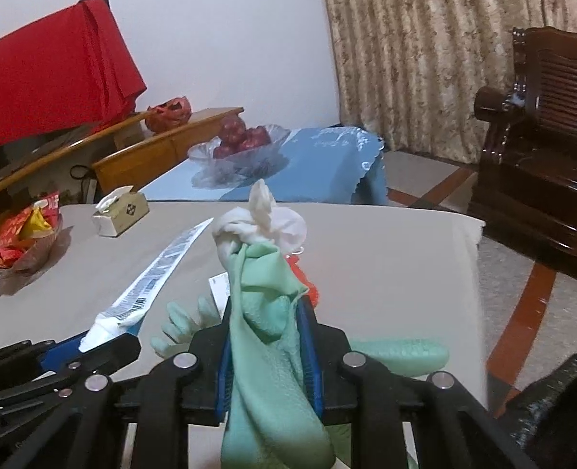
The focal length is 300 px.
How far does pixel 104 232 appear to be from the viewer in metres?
0.578

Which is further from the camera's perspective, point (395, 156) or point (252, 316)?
point (395, 156)

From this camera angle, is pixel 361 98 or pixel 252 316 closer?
pixel 252 316

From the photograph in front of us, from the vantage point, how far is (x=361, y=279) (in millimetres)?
355

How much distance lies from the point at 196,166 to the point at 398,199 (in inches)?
42.92

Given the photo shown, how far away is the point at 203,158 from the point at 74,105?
926mm

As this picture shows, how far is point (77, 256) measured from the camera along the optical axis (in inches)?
20.97

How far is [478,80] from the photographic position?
143.0 centimetres

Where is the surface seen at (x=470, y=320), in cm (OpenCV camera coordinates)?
(19.9, 9.3, 26.8)

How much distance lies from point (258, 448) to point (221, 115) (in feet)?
5.073

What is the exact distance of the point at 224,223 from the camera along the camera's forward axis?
0.449ft

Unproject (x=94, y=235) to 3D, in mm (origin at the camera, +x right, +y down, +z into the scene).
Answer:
(-466, 6, 603)

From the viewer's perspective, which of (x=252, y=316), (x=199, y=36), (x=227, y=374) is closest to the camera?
(x=227, y=374)

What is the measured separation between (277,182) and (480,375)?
0.555m

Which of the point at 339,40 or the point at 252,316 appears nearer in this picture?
the point at 252,316

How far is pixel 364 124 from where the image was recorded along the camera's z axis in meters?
2.326

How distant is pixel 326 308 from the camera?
32.5 cm

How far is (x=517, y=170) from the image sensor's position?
867 millimetres

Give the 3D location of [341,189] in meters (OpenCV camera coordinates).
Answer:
(0.125, -0.105, 0.689)

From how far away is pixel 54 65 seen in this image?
83.9 centimetres

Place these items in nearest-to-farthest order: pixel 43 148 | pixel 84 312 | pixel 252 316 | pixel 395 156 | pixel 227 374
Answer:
pixel 227 374 < pixel 252 316 < pixel 84 312 < pixel 43 148 < pixel 395 156

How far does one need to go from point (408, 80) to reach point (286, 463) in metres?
2.296

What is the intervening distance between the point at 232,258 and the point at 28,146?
5.107 feet
